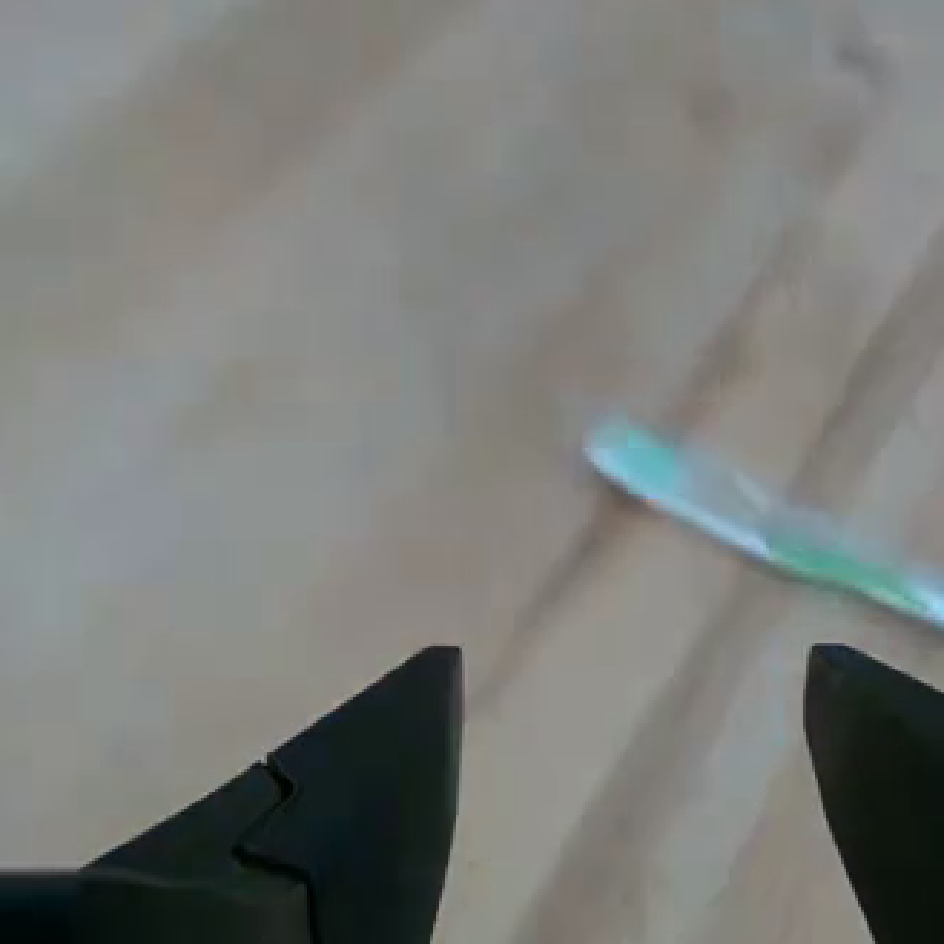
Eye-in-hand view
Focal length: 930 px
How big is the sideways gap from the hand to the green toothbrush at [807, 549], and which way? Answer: right: 7.6 cm
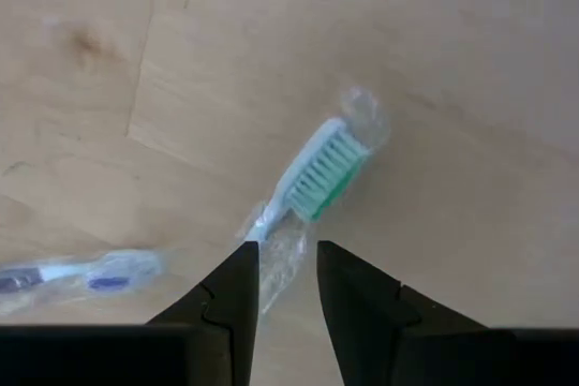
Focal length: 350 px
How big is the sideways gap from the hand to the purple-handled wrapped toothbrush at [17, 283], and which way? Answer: left: 13.3 cm
